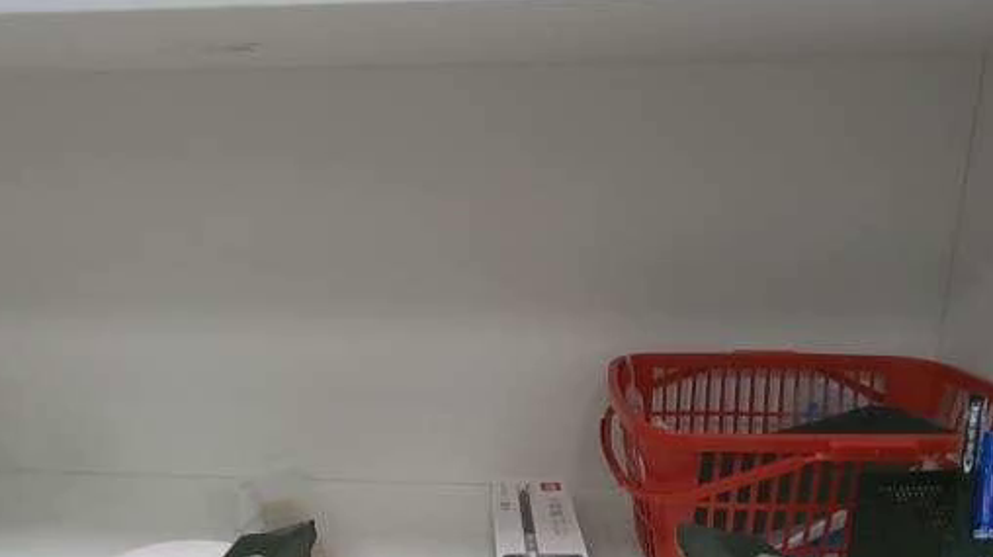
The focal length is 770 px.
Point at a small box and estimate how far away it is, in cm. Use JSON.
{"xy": [540, 550], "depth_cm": 48.9}
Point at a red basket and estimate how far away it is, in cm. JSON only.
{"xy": [661, 452], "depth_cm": 43.9}
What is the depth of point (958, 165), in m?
0.544
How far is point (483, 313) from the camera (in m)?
0.601
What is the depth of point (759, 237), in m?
0.568
